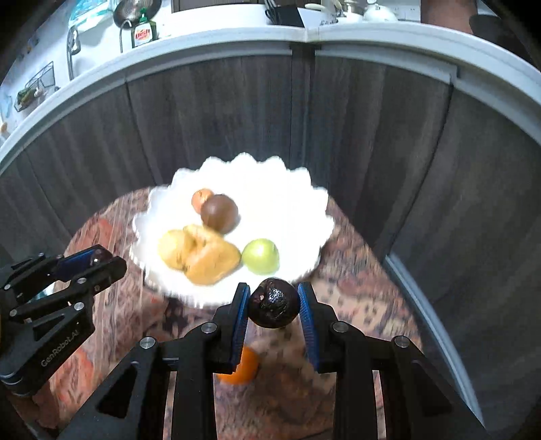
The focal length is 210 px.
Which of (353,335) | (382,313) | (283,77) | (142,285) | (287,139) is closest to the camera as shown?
(353,335)

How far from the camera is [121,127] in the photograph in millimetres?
355

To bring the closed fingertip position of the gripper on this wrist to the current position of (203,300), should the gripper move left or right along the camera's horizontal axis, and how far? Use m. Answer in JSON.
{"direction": "left", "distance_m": 0.067}

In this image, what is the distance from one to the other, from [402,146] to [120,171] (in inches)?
24.64

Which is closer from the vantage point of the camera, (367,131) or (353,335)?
(353,335)

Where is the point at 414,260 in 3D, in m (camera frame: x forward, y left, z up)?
(0.298, -0.241, -0.048)

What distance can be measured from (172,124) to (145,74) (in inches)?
6.00

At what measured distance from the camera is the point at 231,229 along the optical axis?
0.324 m

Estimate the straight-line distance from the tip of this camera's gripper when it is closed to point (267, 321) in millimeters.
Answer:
28

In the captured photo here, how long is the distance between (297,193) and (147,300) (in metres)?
0.277

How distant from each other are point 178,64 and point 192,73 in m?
0.043

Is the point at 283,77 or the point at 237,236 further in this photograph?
the point at 283,77

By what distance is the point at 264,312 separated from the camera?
10.0 cm

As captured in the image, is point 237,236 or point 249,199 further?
point 249,199

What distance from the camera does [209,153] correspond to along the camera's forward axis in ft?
1.641

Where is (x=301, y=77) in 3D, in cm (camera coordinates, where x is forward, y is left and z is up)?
(42.2, -7.0, 39.5)

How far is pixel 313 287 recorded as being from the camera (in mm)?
260

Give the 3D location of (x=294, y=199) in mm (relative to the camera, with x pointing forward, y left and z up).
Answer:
(325, -32, 52)

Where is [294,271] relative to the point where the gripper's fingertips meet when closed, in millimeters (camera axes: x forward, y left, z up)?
(96, -22, -6)

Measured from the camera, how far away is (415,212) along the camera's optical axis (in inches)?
10.79

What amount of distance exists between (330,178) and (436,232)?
300 millimetres

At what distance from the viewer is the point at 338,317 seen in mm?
230

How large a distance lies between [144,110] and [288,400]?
1.922 ft

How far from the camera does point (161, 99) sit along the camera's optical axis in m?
0.354

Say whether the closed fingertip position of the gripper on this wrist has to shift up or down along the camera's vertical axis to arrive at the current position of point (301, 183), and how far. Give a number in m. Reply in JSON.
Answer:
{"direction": "up", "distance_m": 0.114}

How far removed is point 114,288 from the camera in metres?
0.252

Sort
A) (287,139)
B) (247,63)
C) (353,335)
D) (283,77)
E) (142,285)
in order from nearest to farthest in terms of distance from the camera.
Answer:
(353,335) < (142,285) < (247,63) < (283,77) < (287,139)
